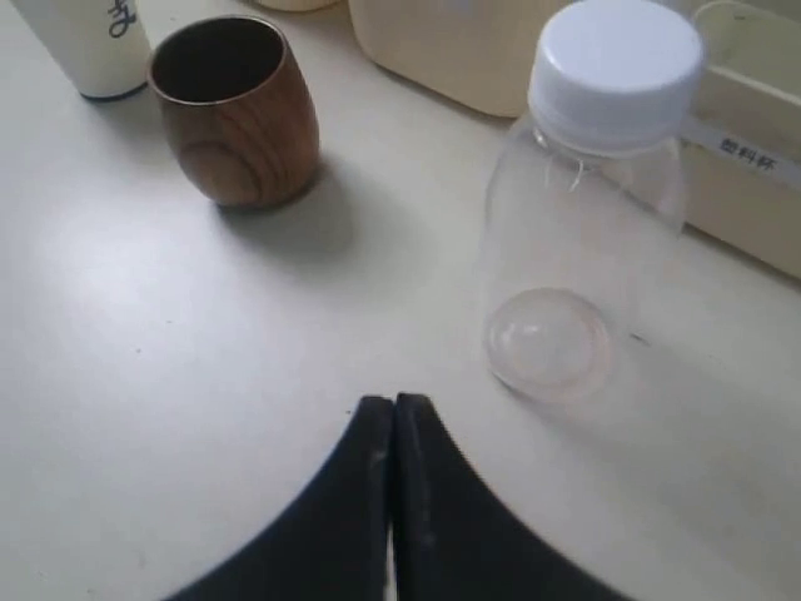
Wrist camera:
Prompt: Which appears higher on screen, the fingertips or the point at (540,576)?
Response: The fingertips are higher in the picture.

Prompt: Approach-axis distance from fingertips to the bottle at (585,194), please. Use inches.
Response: Around 2.6 inches forward.

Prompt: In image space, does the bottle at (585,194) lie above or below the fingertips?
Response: In the photo, the bottle at (585,194) is above the fingertips.

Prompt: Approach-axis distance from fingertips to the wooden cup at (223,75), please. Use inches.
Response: Around 9.4 inches forward.

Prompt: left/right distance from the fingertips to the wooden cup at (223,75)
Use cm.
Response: For the wooden cup at (223,75): 8.8 centimeters left.

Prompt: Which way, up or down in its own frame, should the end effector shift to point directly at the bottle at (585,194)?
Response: Go up.

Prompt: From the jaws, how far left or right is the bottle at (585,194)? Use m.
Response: For the bottle at (585,194): 0.053 meters right.

